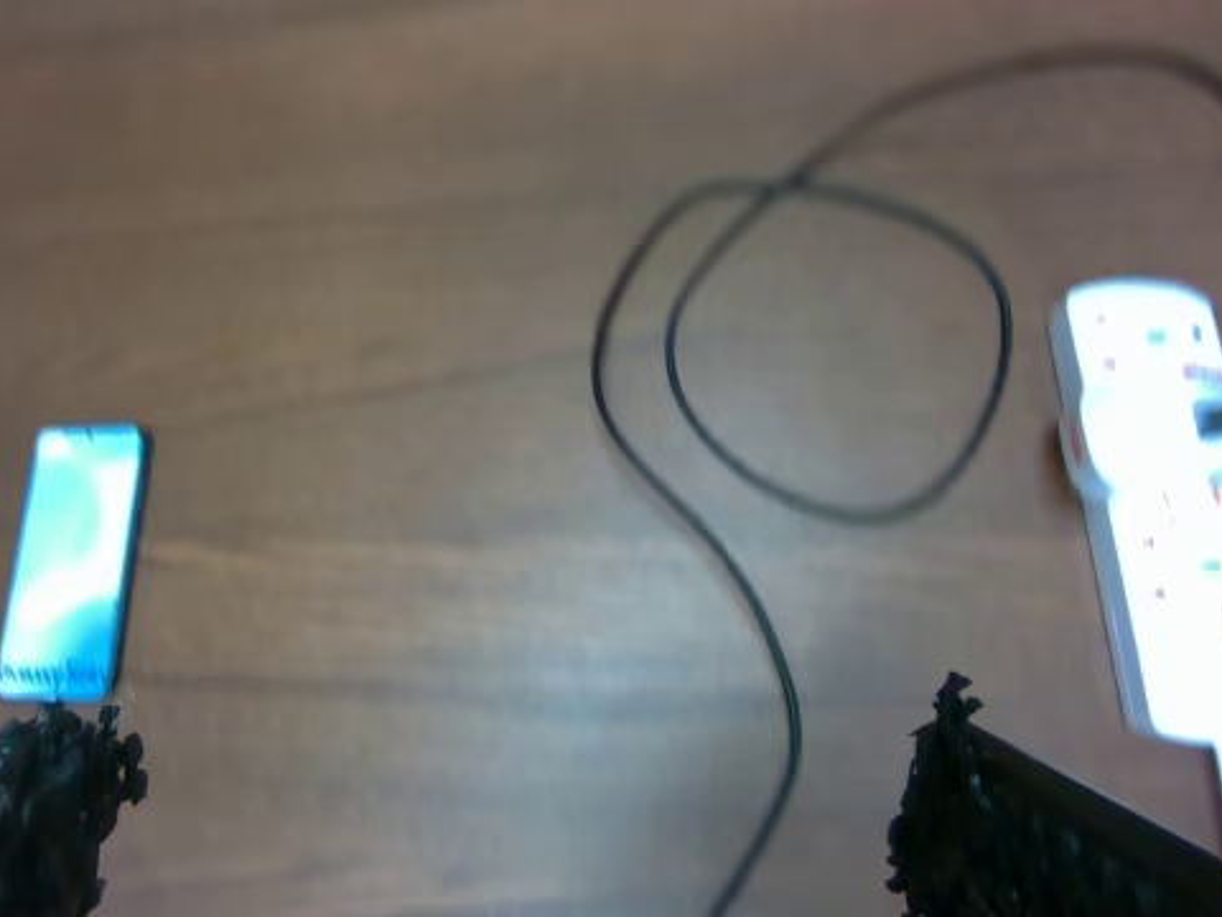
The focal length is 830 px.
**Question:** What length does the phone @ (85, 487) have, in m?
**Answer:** 0.159 m

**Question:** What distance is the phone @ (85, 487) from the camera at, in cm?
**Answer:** 48.9 cm

